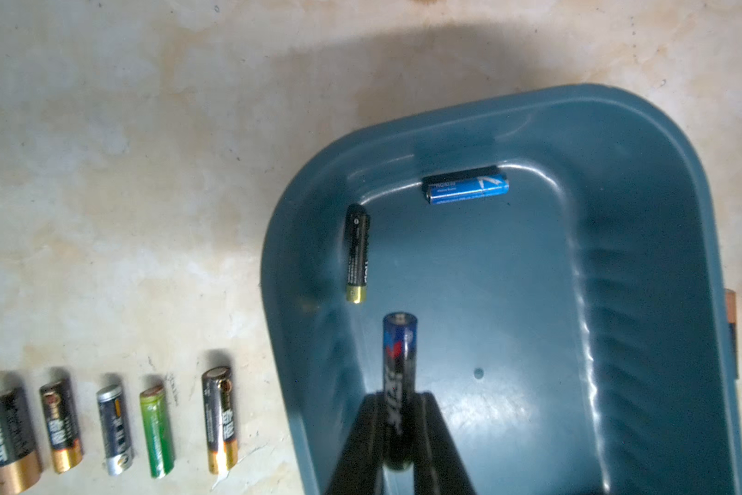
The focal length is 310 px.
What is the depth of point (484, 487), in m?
0.180
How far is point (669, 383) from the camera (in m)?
0.138
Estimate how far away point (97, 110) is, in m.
0.159
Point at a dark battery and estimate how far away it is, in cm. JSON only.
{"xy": [399, 352], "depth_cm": 7.8}
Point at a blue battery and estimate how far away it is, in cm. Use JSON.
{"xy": [465, 186], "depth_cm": 16.1}
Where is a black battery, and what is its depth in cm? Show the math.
Pixel: (356, 253)
Endpoints: (353, 302), (358, 205)
Apparent size = √((358 − 353)² + (302 − 205)²) = 97 px
Physical size ≈ 4.6 cm
Distance from the camera = focal length × physical size ÷ apparent size = 310 × 4.6 ÷ 97 = 14.7 cm
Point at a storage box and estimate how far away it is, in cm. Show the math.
Pixel: (694, 183)
Endpoints: (268, 331), (724, 290)
Apparent size = √((724 − 268)² + (331 − 290)²) = 458 px
Physical size ≈ 16.5 cm
Distance from the camera = focal length × physical size ÷ apparent size = 310 × 16.5 ÷ 458 = 11.2 cm
